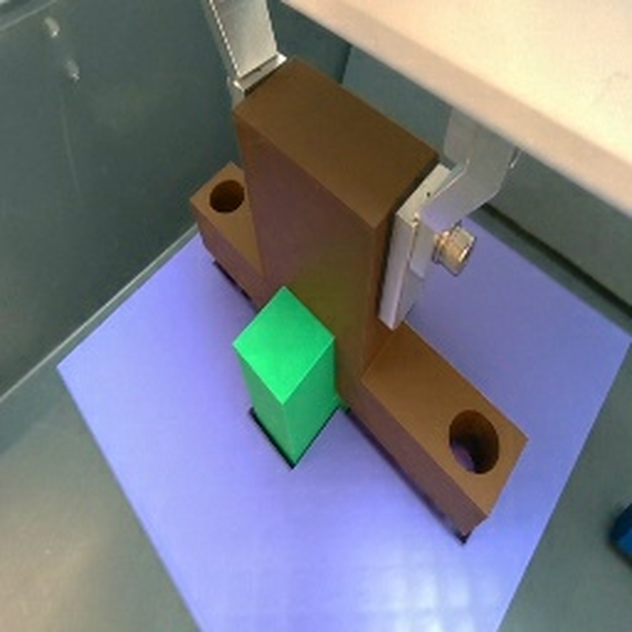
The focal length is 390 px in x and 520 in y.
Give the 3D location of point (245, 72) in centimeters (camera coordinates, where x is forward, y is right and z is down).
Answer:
(13.7, -2.3, -6.5)

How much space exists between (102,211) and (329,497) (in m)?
0.228

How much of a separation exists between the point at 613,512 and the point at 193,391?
0.814 ft

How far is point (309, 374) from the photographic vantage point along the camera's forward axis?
0.154m

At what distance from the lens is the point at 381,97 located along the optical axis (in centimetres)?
36.6

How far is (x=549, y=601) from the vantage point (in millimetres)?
207

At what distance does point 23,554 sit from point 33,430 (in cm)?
6.1

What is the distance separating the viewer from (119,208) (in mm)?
292

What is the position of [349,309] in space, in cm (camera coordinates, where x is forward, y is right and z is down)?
(14.0, 1.5, -0.2)

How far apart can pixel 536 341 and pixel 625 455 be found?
0.302 ft

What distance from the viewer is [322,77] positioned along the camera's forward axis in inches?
5.28

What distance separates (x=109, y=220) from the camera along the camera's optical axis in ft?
0.950

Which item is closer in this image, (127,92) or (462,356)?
(462,356)

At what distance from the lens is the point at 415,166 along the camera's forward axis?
0.373 ft

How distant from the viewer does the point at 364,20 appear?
7.7 centimetres

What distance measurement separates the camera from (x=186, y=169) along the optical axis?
1.050 feet

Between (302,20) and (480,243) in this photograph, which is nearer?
(480,243)

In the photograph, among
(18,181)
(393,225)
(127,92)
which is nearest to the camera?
(393,225)

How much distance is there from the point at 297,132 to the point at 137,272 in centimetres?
23.7

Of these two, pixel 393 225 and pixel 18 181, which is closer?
pixel 393 225

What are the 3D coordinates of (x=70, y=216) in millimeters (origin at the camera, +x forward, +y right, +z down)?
(270, -169, -53)

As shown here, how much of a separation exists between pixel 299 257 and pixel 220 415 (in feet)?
0.296

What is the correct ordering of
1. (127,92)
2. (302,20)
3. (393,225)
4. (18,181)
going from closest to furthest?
(393,225) → (18,181) → (127,92) → (302,20)
